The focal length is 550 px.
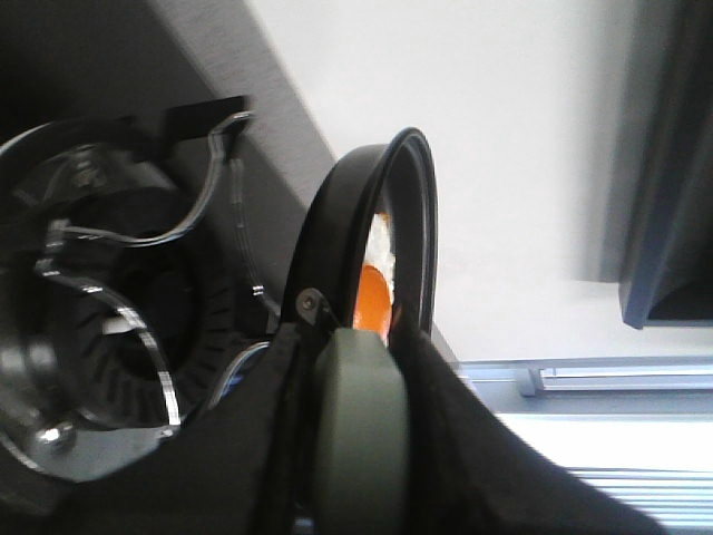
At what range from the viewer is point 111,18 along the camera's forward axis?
11.76 inches

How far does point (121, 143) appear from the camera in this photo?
0.27 m

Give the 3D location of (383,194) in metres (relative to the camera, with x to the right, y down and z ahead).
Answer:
(0.012, -0.022, 0.242)

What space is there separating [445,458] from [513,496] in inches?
0.55

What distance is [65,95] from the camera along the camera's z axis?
0.27m

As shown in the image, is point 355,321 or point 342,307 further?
point 355,321

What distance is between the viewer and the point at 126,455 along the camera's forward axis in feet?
0.83

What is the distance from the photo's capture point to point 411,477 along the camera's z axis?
0.09 metres

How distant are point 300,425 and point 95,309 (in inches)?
6.24

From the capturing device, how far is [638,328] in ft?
2.64

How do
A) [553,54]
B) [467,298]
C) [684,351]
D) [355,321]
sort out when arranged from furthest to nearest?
[684,351], [467,298], [553,54], [355,321]

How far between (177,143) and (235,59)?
0.16 metres

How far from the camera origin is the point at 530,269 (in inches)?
30.22

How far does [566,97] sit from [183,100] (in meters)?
0.31

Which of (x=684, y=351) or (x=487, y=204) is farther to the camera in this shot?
(x=684, y=351)

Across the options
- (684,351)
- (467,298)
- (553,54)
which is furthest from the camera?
(684,351)

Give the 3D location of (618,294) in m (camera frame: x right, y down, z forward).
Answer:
(0.394, 0.075, 0.834)

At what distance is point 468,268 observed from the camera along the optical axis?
2.506 ft

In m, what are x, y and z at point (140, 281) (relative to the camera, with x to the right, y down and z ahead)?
(-0.099, 0.017, 0.254)

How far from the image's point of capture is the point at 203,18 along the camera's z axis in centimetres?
38.0

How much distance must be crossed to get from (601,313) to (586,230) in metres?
0.28

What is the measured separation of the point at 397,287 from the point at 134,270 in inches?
4.74

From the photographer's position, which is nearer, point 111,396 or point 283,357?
point 283,357
